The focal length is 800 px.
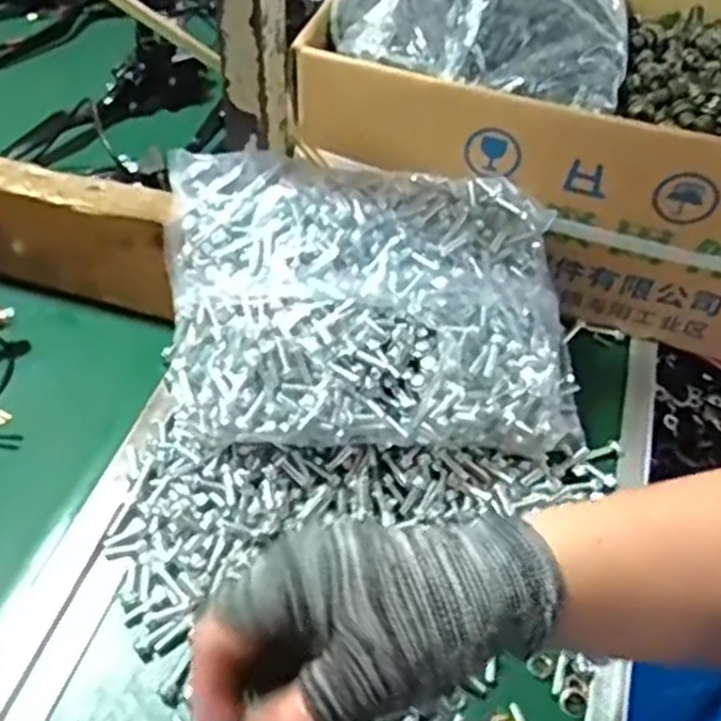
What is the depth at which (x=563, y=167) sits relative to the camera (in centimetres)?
49.2

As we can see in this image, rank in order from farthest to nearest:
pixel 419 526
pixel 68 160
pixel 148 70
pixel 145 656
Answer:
pixel 148 70
pixel 68 160
pixel 419 526
pixel 145 656

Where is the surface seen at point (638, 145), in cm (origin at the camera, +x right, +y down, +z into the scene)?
(15.9, -12.3, 46.7)

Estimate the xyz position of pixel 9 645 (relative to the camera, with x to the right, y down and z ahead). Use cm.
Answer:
(-18.4, 15.0, 40.7)

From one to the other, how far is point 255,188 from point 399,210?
8.7 centimetres

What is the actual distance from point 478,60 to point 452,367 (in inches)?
7.49

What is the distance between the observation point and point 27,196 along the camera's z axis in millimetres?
502

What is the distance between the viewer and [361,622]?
25.9 cm

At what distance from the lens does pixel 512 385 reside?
17.95 inches

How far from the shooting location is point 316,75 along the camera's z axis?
1.668 ft

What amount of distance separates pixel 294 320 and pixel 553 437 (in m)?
0.172

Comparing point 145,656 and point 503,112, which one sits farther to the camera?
point 503,112

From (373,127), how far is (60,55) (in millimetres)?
382

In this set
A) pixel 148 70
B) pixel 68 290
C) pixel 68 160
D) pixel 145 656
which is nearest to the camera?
pixel 145 656

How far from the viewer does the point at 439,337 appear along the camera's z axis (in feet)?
1.465

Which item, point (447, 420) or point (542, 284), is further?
point (542, 284)

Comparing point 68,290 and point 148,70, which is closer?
point 68,290

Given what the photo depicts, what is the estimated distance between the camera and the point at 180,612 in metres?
0.418

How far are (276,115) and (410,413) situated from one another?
0.626ft

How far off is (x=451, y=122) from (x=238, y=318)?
18.3 centimetres

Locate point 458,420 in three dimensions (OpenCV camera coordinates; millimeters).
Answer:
(54, 33, 443)

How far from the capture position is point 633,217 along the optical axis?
1.648 ft

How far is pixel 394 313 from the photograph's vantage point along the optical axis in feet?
1.488
